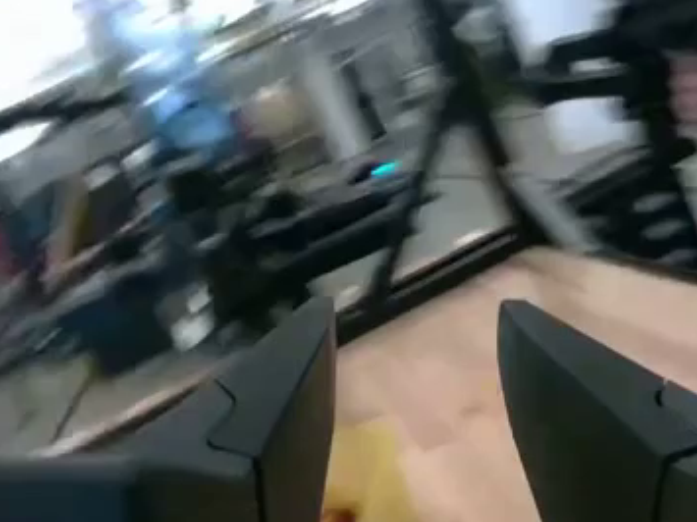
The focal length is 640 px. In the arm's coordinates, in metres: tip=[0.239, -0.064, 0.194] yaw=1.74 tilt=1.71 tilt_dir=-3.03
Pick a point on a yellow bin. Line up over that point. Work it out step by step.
Yellow bin: at (366, 485)
Going straight down, the gripper lands: below the picture
Error right in the picture ≈ -0.087 m
Error up in the picture ≈ 0.234 m
Picture right, in the arm's axes = (cos(yaw), sin(yaw)) = (cos(1.74), sin(1.74)) = (-0.168, 0.986)
Picture up, in the arm's axes = (-sin(yaw), cos(yaw)) = (-0.986, -0.168)
Move = error right * picture right + error up * picture up = -0.087 * (-0.168, 0.986) + 0.234 * (-0.986, -0.168) = (-0.216, -0.125) m
Goal = tip + move = (0.239, -0.064) + (-0.216, -0.125) = (0.023, -0.189) m
Distance to move = sqrt((-0.216)^2 + (-0.125)^2) = 0.250 m
Lined up already (within 0.02 m)? 0.250 >= 0.02, so no
